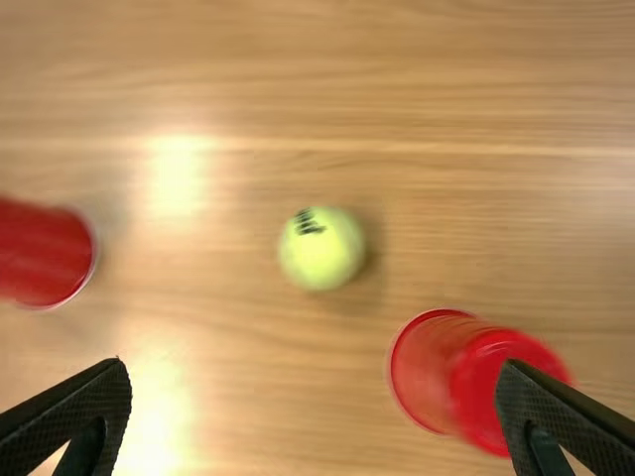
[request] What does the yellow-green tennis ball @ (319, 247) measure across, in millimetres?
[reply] 67
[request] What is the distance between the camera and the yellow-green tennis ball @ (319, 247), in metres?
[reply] 0.269
